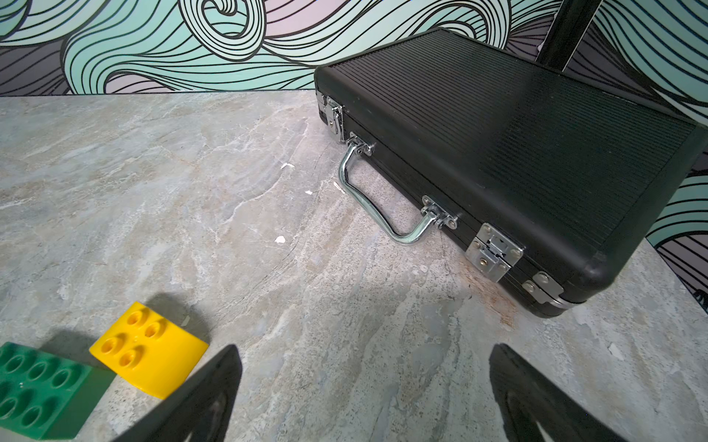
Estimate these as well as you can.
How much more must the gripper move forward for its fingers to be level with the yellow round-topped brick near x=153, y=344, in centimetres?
Estimated 4.0 cm.
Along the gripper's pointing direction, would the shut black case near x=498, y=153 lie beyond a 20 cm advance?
Nope.
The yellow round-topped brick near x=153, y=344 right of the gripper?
Nope.
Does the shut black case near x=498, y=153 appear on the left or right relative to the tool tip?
Right, judging by the image.
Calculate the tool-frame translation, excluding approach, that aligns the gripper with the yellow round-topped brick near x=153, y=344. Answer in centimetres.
It's 12.8 cm to the left and 4.4 cm down.
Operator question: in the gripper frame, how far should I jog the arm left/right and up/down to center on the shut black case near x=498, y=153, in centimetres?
Aligning the claw with the shut black case near x=498, y=153 in the gripper's own frame takes 10.4 cm to the right and 4.4 cm up.
